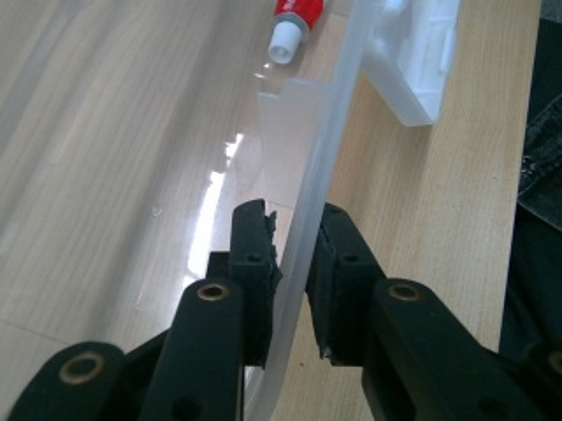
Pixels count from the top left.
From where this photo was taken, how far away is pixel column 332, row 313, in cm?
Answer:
Approximately 8.0 cm
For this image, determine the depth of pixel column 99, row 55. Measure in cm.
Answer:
Approximately 21.4 cm
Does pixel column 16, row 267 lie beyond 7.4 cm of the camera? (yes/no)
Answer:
Yes
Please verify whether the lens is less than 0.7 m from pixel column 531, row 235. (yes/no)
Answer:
Yes
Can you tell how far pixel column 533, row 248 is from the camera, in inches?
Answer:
Approximately 10.7 in
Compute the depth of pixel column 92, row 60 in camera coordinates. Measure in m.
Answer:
Approximately 0.213 m
